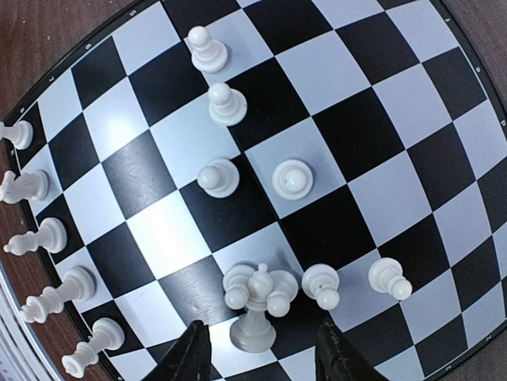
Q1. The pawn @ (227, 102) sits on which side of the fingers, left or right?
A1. left

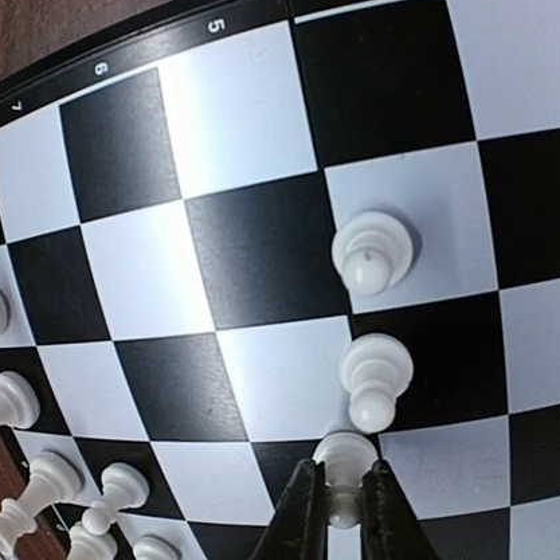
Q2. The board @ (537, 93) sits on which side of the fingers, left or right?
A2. right

